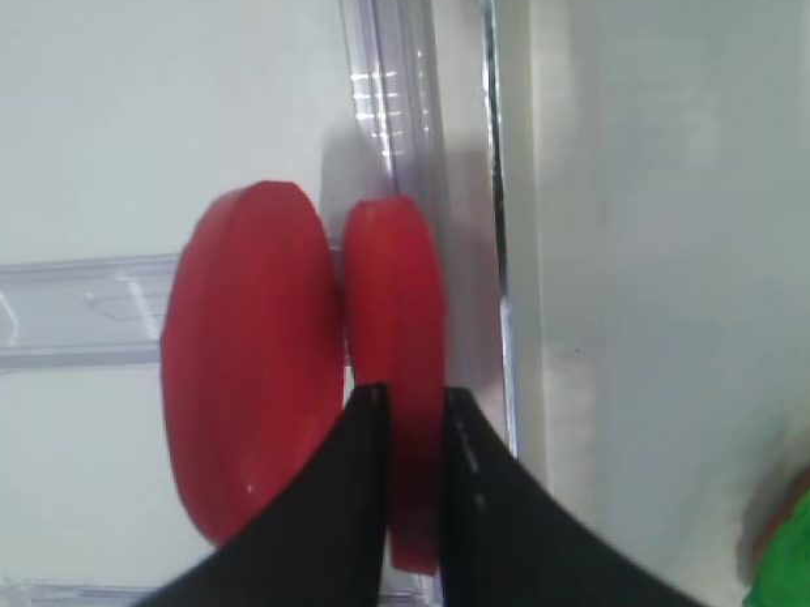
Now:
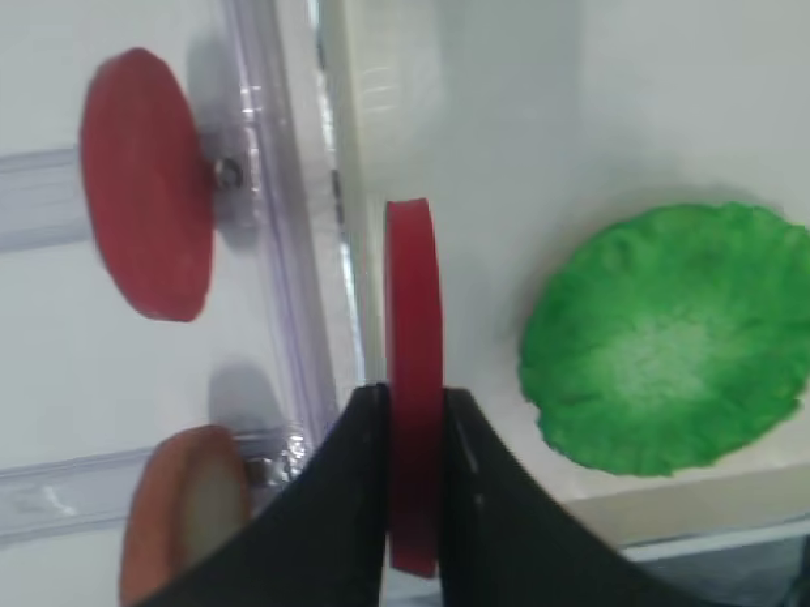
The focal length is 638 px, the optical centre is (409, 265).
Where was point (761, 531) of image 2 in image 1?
out of view
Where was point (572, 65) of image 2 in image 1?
out of view
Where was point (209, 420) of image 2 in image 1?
hidden
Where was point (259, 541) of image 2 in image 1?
on the gripper
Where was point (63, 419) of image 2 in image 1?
[162, 545]
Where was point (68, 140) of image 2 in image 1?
[178, 247]
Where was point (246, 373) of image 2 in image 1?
hidden
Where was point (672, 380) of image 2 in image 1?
out of view
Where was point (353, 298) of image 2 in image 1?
hidden
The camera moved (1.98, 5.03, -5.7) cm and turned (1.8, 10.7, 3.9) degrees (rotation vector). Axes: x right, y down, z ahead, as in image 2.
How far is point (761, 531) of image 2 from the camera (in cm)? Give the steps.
Same point in image 1: out of view, so can't triangulate
Estimated depth ~ 28.8 cm
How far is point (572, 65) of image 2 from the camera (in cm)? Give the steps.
Same point in image 1: out of view, so can't triangulate
Estimated depth ~ 22.8 cm
